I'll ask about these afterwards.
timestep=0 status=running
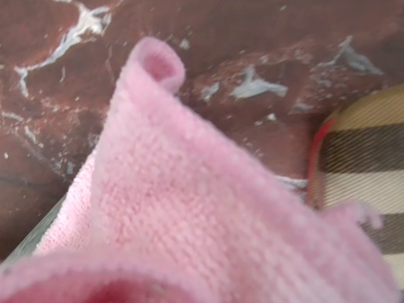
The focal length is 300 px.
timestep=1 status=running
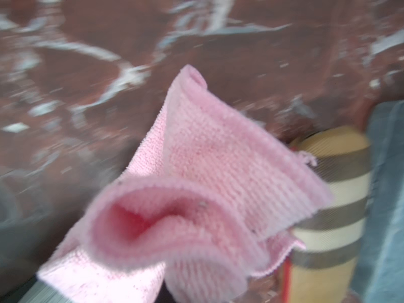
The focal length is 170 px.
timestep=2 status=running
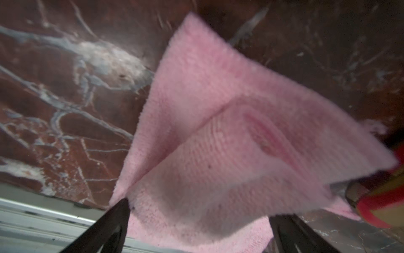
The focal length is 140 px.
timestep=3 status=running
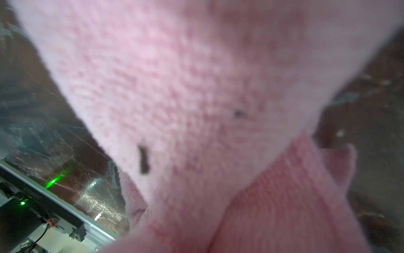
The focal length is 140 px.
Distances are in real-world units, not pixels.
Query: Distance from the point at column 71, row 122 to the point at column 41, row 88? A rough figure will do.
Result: 30 mm
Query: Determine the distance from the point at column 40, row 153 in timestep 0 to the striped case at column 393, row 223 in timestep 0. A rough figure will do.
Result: 182 mm
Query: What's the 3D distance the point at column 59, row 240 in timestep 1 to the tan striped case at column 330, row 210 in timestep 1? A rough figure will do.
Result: 234 mm
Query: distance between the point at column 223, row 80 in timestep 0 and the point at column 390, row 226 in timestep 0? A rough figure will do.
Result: 95 mm
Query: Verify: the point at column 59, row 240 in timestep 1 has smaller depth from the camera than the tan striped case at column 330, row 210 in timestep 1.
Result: no
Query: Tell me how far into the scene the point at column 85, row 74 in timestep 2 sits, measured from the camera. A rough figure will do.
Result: 69 mm
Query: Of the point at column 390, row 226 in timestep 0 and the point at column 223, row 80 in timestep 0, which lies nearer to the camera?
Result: the point at column 390, row 226 in timestep 0
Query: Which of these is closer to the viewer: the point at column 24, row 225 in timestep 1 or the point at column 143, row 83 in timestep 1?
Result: the point at column 143, row 83 in timestep 1
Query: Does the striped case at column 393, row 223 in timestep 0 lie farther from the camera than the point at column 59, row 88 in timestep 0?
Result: no
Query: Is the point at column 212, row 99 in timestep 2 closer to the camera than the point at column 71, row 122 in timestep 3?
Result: yes
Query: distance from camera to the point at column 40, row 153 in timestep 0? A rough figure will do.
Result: 170 mm
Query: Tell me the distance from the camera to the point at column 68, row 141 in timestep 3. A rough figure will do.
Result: 131 mm
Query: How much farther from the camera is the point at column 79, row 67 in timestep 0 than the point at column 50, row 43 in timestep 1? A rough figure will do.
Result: 51 mm
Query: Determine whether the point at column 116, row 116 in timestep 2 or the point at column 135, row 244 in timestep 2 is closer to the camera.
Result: the point at column 116, row 116 in timestep 2
